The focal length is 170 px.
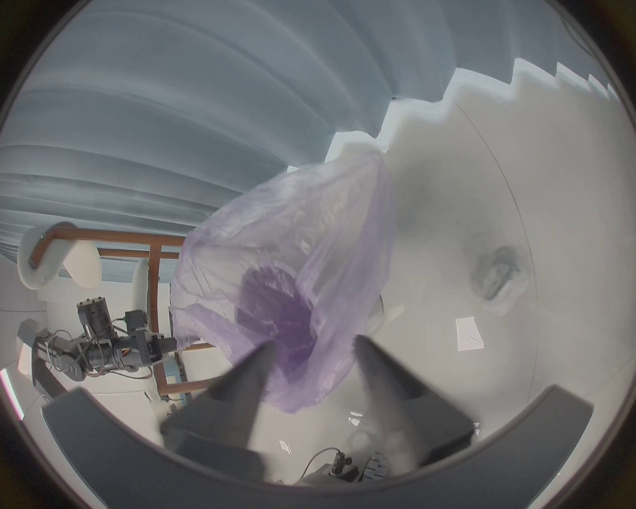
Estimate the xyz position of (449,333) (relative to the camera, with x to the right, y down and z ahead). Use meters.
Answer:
(0.252, 0.150, 0.258)

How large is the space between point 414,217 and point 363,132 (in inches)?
10.75

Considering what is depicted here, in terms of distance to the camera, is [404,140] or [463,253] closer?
[463,253]

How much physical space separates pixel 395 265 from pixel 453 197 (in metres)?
0.184

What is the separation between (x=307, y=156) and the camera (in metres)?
0.430

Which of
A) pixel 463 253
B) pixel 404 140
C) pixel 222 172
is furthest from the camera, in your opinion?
pixel 222 172

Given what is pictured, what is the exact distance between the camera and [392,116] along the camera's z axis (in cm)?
33.9

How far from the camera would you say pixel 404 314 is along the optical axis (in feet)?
1.064

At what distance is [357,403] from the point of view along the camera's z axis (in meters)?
0.356

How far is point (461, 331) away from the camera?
243 millimetres

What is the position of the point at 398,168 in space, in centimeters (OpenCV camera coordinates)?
(18.4, -19.7, 34.0)

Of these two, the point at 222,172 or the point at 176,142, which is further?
the point at 222,172

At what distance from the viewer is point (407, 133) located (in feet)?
1.047

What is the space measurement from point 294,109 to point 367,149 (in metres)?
0.206

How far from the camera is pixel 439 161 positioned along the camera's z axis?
28.0 cm

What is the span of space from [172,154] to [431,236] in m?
0.619

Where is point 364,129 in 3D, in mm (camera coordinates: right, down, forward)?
(116, -308, 353)

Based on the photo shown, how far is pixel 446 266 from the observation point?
27.5 cm

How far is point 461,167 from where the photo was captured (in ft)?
0.824

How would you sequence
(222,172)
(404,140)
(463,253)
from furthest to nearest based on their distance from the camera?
1. (222,172)
2. (404,140)
3. (463,253)

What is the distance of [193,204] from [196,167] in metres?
0.231

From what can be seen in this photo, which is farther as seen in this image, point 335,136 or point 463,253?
point 335,136

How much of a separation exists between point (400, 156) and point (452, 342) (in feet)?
1.338
